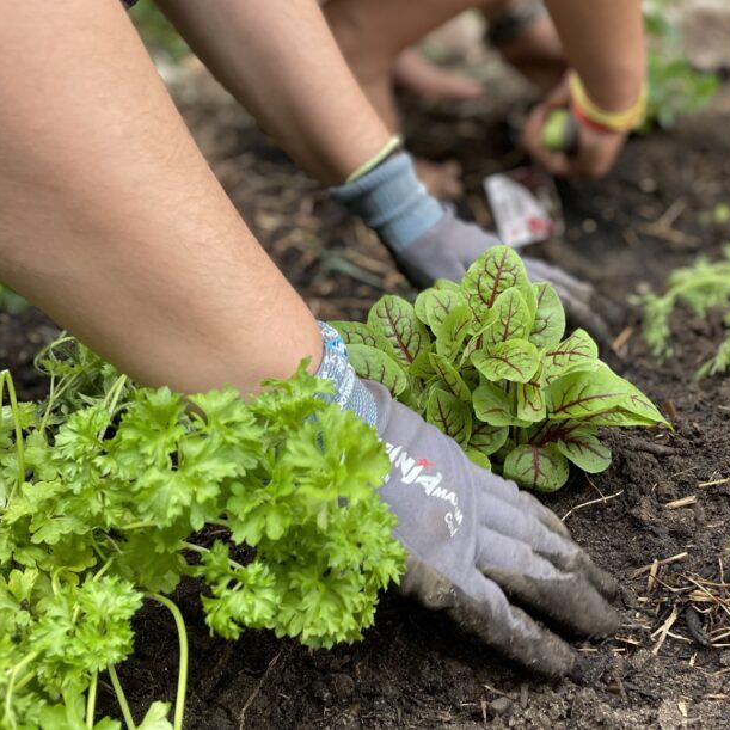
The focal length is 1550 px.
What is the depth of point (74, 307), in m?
0.84
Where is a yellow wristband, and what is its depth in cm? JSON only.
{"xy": [608, 116], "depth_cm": 133.6}
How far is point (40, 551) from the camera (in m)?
0.85
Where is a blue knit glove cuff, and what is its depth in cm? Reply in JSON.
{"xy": [392, 201], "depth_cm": 112.5}
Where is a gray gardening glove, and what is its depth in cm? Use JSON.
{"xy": [486, 548], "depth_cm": 89.9}
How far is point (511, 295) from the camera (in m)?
0.96
